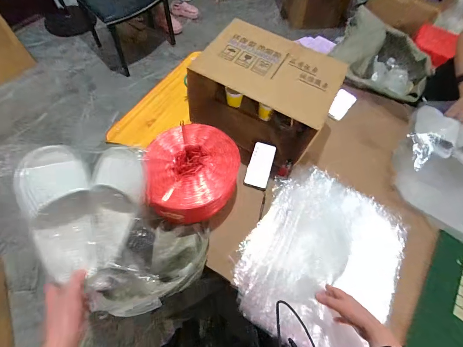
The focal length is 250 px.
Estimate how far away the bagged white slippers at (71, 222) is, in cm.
50.2
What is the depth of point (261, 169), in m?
0.82
